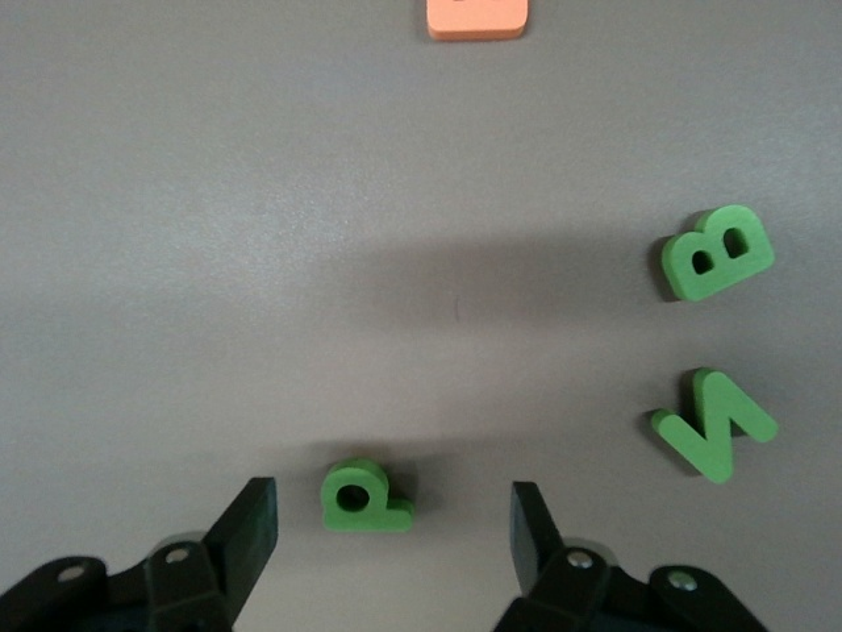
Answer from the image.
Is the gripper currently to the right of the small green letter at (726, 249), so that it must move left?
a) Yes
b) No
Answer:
b
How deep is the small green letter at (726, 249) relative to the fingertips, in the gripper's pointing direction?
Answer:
18 mm
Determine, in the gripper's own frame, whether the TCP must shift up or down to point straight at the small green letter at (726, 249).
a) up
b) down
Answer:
a
